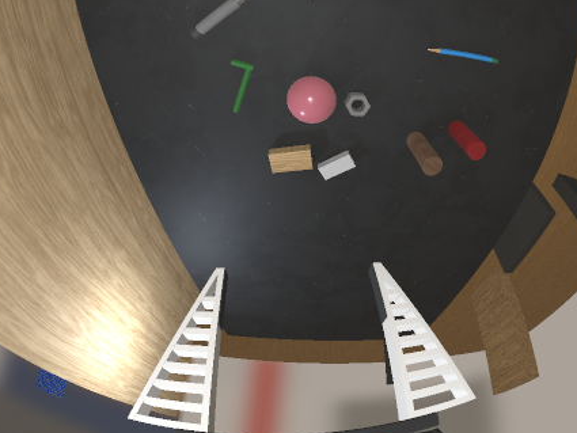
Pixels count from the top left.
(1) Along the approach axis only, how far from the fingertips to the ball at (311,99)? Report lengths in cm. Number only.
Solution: 24
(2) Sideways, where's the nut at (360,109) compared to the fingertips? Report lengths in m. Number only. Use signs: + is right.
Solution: 0.12
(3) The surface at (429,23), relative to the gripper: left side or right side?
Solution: right
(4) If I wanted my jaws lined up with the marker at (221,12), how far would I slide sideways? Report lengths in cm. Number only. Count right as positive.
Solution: -8
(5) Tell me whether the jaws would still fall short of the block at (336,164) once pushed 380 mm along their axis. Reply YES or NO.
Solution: NO
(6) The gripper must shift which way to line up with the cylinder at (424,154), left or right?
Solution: right
